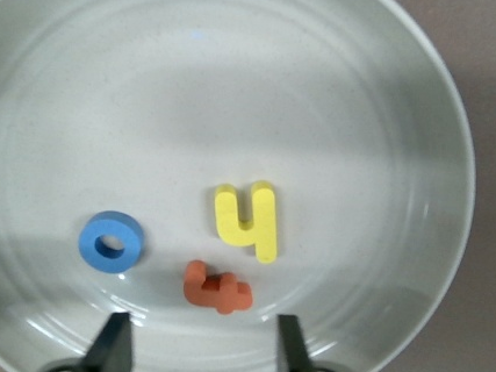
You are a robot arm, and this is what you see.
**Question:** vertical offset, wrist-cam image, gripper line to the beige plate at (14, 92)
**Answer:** Up by 89 mm

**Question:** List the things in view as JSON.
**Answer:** ["round pale dish", "blue ring", "yellow 4-shaped piece", "orange-red 4-shaped piece", "dark gripper fingers"]

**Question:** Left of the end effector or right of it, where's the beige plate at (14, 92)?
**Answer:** Left

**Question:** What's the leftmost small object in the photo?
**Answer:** A blue ring-shaped piece

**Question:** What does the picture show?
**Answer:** A round pale dish holds a blue ring, a yellow 4-shaped piece and an orange-red 4-shaped piece, with dark gripper fingers at the bottom edge.

